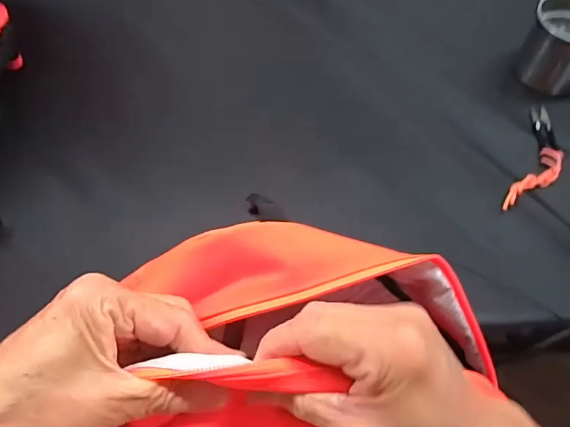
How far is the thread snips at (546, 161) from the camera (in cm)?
53.9
